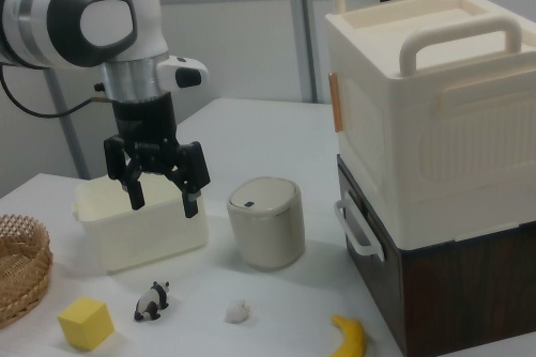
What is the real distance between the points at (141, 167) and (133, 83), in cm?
12.9
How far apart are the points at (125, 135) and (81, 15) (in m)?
0.181
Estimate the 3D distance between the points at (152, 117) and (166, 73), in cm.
5.7
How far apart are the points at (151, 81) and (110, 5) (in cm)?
11.0
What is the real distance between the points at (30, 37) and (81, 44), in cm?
5.5
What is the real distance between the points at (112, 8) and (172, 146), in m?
0.197
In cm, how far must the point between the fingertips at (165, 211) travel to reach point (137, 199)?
4.6
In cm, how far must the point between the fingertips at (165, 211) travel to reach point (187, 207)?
5.3
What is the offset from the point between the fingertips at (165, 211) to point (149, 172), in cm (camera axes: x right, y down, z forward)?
-1.4, -5.0, -3.6
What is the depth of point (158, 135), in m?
0.820
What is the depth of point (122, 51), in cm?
75.6
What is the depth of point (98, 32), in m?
0.688
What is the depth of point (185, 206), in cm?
86.8
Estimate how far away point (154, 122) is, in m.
0.810
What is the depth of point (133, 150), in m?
0.862
